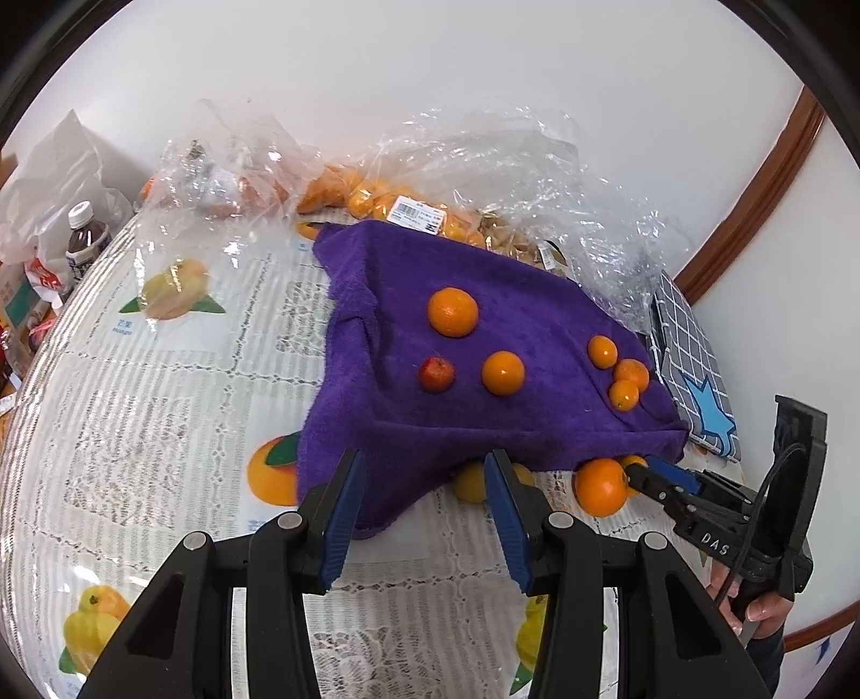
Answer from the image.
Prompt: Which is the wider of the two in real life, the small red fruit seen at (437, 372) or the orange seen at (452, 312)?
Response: orange

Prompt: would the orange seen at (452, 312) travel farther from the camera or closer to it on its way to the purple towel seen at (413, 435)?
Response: closer

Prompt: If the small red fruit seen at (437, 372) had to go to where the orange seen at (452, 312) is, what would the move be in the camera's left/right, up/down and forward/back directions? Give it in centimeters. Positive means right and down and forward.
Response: (1.3, -4.5, 3.4)

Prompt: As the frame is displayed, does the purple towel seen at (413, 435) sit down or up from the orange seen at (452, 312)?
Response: down

